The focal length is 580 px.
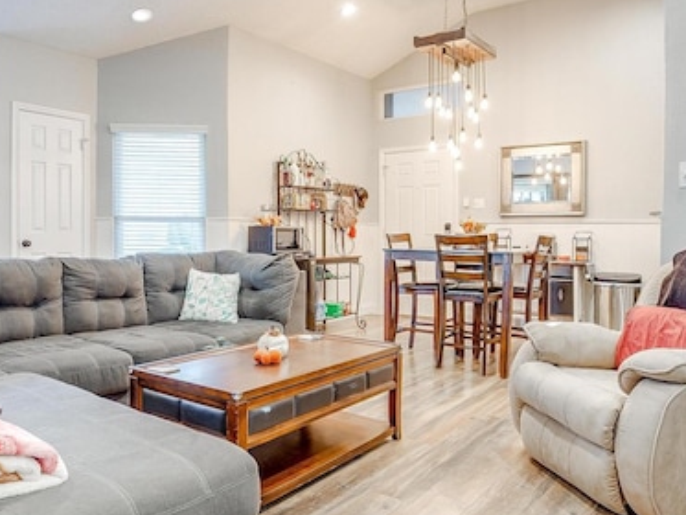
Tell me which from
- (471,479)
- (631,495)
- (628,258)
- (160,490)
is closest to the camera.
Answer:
(160,490)

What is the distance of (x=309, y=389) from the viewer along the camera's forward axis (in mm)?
2565

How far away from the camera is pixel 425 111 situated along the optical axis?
7355 mm

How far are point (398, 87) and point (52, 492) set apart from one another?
6.96m

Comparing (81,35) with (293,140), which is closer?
(81,35)

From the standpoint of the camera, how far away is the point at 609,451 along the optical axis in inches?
91.5

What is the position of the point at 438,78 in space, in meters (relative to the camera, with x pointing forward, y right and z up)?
(7.12, 1.12, 2.18)

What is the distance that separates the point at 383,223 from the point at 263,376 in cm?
539

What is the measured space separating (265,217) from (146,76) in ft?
6.14

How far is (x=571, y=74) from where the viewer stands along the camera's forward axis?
6.36 meters

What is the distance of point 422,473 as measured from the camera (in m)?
2.69

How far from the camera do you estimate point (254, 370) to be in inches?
101

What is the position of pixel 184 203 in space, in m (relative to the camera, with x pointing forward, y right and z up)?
(5.74, -1.61, 0.55)

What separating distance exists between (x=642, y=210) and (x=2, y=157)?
19.7ft

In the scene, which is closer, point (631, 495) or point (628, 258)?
point (631, 495)

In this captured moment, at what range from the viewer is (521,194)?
21.8 ft

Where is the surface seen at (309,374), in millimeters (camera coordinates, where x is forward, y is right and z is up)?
(2542, -153, -498)

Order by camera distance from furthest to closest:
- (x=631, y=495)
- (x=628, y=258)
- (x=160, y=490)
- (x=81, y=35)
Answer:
(x=628, y=258) → (x=81, y=35) → (x=631, y=495) → (x=160, y=490)

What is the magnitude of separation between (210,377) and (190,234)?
358 cm

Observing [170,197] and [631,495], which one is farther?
[170,197]

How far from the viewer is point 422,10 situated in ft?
20.7

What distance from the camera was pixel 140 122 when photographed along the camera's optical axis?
18.5 ft

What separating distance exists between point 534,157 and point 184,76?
150 inches
